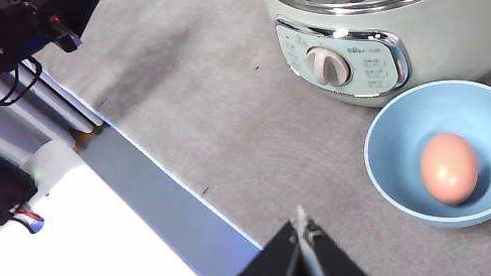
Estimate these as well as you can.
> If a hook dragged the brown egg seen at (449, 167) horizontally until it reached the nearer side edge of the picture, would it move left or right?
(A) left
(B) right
(B) right
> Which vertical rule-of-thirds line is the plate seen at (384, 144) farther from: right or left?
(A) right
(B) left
(B) left
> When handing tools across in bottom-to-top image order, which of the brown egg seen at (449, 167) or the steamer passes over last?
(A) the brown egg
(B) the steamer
(B) the steamer
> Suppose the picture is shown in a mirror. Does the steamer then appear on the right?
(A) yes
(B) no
(B) no
